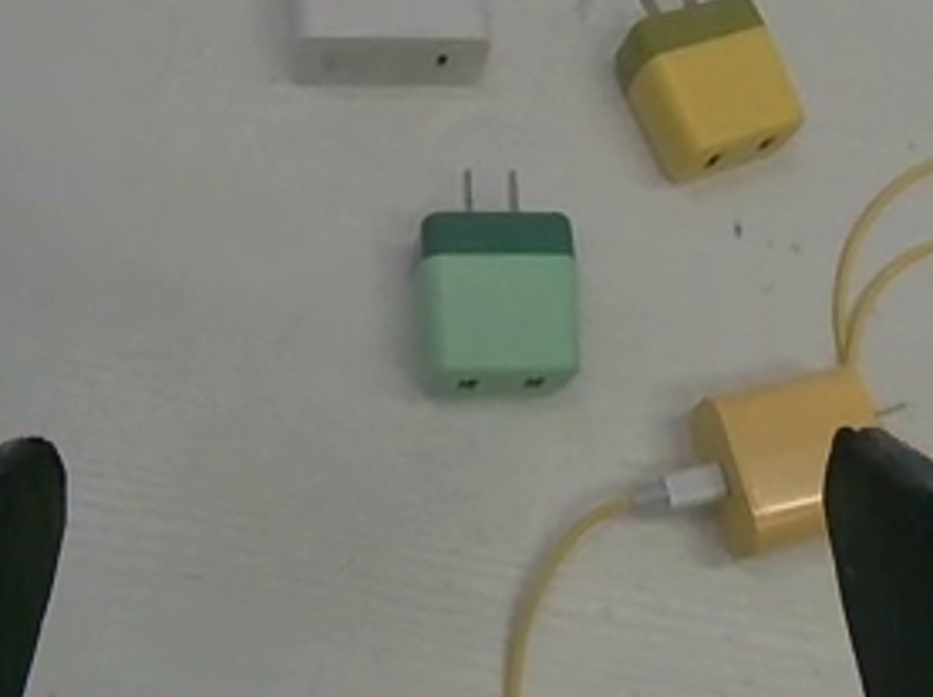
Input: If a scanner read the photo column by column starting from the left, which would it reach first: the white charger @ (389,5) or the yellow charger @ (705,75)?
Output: the white charger
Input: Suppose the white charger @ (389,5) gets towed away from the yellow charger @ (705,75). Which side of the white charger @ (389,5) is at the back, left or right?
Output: right
